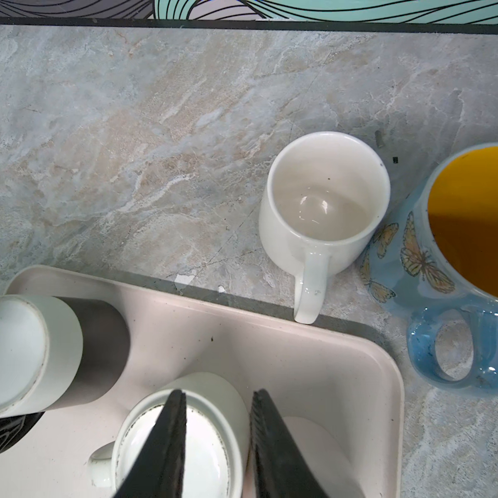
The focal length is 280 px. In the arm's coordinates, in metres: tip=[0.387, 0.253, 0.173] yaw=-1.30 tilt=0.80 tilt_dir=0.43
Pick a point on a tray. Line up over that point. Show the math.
Tray: pixel (331, 379)
Spot straight below the gripper: (244, 367)
Offset right in the image ≈ 0.072 m
Offset up in the image ≈ -0.009 m
Image right, in the arm's axes = (cos(yaw), sin(yaw)) = (cos(-1.30), sin(-1.30)) = (0.267, -0.964)
Image up, in the arm's axes = (-sin(yaw), cos(yaw)) = (0.964, 0.267)
Move = offset right × image right + offset up × image up = 0.072 × (0.267, -0.964) + (-0.009) × (0.964, 0.267) = (0.011, -0.072) m
Target = tip + move = (0.387, 0.253) + (0.011, -0.072) = (0.398, 0.181) m
Length of the move = √(0.011² + (-0.072)²) = 0.073 m
Lined up before the move (within 0.02 m)? 0.073 ≥ 0.02, so no
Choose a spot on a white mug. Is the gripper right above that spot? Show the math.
White mug: pixel (320, 244)
Spot straight below the gripper: (244, 367)
Offset right in the image ≈ 0.057 m
Offset up in the image ≈ 0.075 m
Image right, in the arm's axes = (cos(yaw), sin(yaw)) = (cos(-1.30), sin(-1.30)) = (0.267, -0.964)
Image up, in the arm's axes = (-sin(yaw), cos(yaw)) = (0.964, 0.267)
Move = offset right × image right + offset up × image up = 0.057 × (0.267, -0.964) + 0.075 × (0.964, 0.267) = (0.088, -0.035) m
Target = tip + move = (0.387, 0.253) + (0.088, -0.035) = (0.475, 0.218) m
Length of the move = √(0.088² + (-0.035)²) = 0.095 m
Lined up (within 0.02 m)? 0.095 ≥ 0.02, so no
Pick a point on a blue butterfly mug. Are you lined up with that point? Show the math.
Blue butterfly mug: pixel (489, 246)
Spot straight below the gripper: (244, 367)
Offset right in the image ≈ 0.183 m
Offset up in the image ≈ 0.080 m
Image right, in the arm's axes = (cos(yaw), sin(yaw)) = (cos(-1.30), sin(-1.30)) = (0.267, -0.964)
Image up, in the arm's axes = (-sin(yaw), cos(yaw)) = (0.964, 0.267)
Move = offset right × image right + offset up × image up = 0.183 × (0.267, -0.964) + 0.080 × (0.964, 0.267) = (0.126, -0.155) m
Target = tip + move = (0.387, 0.253) + (0.126, -0.155) = (0.513, 0.098) m
Length of the move = √(0.126² + (-0.155)²) = 0.200 m
Lined up (within 0.02 m)? 0.200 ≥ 0.02, so no
